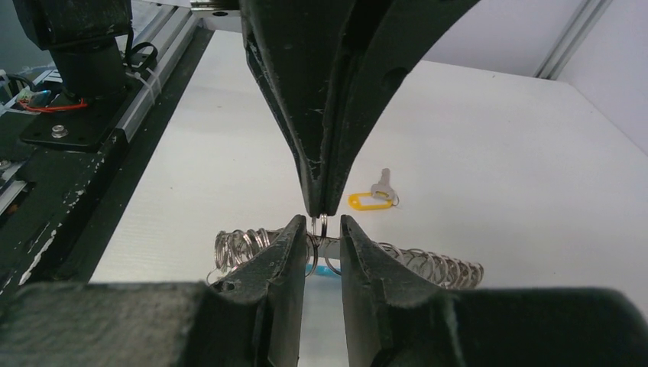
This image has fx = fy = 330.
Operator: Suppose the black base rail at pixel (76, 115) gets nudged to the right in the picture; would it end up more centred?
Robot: yes
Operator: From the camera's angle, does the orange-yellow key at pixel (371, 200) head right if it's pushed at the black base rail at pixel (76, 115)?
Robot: no
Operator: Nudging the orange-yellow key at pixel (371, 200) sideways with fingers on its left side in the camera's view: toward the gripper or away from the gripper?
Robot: away from the gripper
